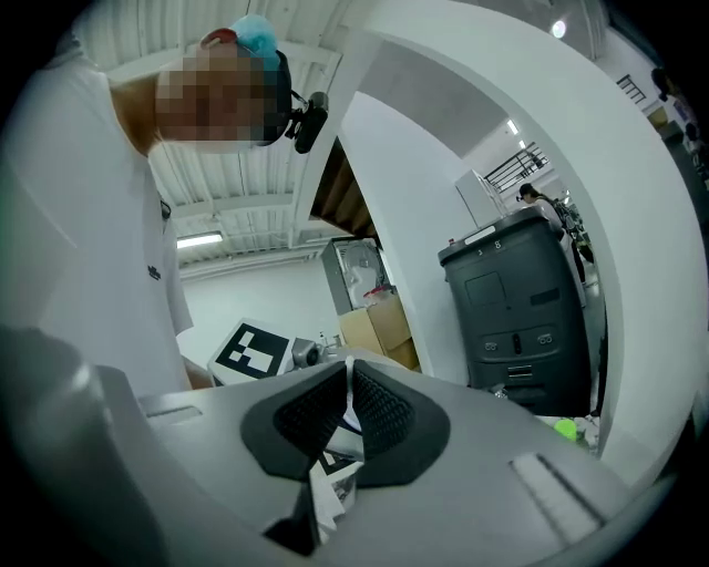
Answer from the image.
Prompt: how far away is the spot at pixel <419, 251> from the camera in this shot
(a) 0.6 metres (b) 1.0 metres
Response: (b) 1.0 metres

Prompt: What depth does the camera see the spot at pixel <418, 143> at?
(a) 0.5 metres (b) 1.6 metres (c) 0.9 metres
Response: (b) 1.6 metres

Prompt: please estimate depth for the spot at pixel <473, 205>
(a) 0.7 metres (b) 1.0 metres (c) 1.5 metres
Response: (c) 1.5 metres

Prompt: Which lies at the greater depth: the spot at pixel <428, 347> or the spot at pixel <229, 224>?
(a) the spot at pixel <428, 347> (b) the spot at pixel <229, 224>
Response: (b) the spot at pixel <229, 224>

Prompt: Compute the norm of the vector from the spot at pixel <229, 224> to the spot at pixel <238, 244>.
(a) 1.0 metres (b) 0.7 metres
Response: (b) 0.7 metres

